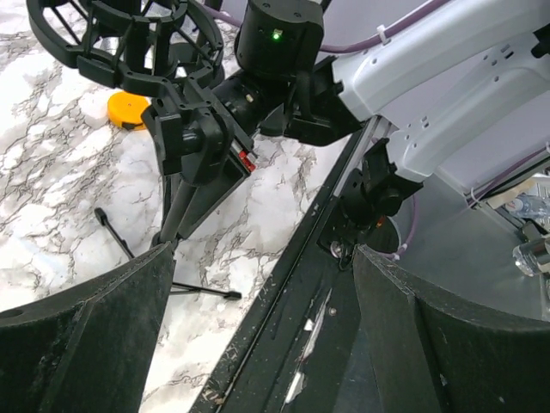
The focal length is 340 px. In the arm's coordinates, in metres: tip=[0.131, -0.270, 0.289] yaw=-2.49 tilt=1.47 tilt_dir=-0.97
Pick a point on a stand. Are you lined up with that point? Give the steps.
Stand: pixel (174, 214)
Spot straight below the gripper: (162, 356)
Error right in the picture: about -0.029 m (measured parallel to the ground, though from here the point appears right of the landing spot)
Error up in the picture: about 0.080 m
Picture right, in the arm's axes = (cos(yaw), sin(yaw)) = (cos(-2.49), sin(-2.49)) = (-0.795, -0.606)
Picture up, in the arm's axes = (-sin(yaw), cos(yaw)) = (0.606, -0.795)
Move = error right * picture right + error up * picture up = -0.029 * (-0.795, -0.606) + 0.080 * (0.606, -0.795) = (0.072, -0.046) m
Goal = tip + move = (0.131, -0.270) + (0.072, -0.046) = (0.203, -0.316) m
Length of the move = sqrt(0.072^2 + (-0.046)^2) = 0.085 m
Lined up (within 0.02 m)? 0.085 >= 0.02, so no
